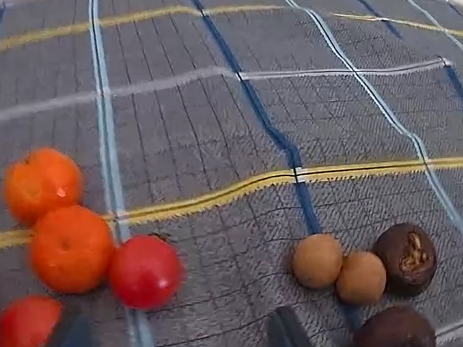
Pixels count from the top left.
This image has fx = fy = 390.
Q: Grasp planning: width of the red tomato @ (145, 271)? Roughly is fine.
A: About 3 centimeters
